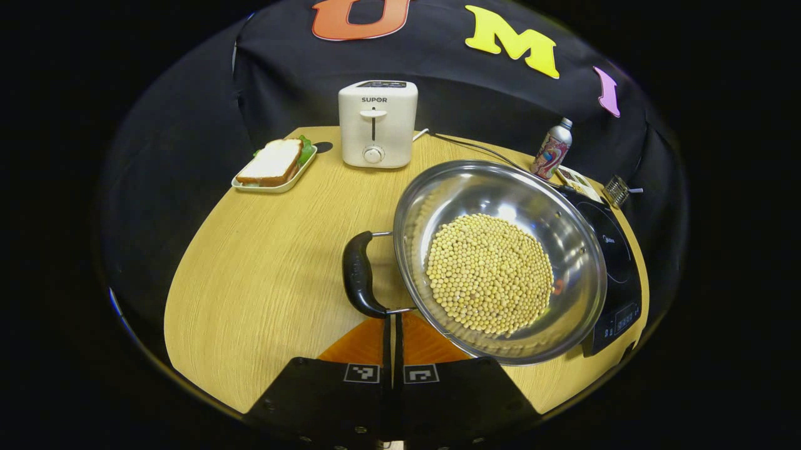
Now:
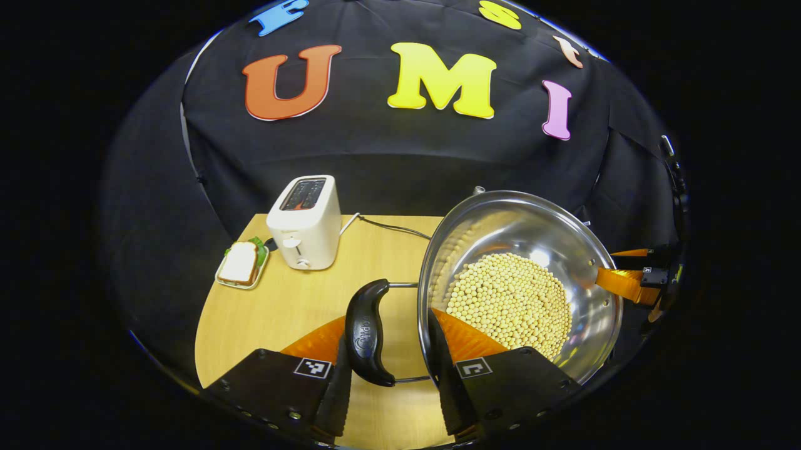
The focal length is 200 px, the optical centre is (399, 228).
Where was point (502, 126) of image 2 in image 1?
[566, 88]
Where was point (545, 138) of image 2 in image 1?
[601, 109]
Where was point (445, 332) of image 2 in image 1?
on the gripper
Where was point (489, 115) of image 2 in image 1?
[556, 76]
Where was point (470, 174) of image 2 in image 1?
[539, 119]
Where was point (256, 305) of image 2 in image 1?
[276, 213]
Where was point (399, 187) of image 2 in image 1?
[469, 120]
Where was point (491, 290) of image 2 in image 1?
moved
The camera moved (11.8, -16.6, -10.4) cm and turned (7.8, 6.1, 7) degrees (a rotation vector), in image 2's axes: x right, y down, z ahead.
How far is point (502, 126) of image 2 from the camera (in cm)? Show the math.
Match in image 1: (566, 88)
Lens distortion: too large to triangulate
Estimated depth ≈ 54.2 cm
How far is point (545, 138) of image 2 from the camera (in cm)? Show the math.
Match in image 1: (601, 109)
Lens distortion: too large to triangulate
Estimated depth ≈ 53.9 cm
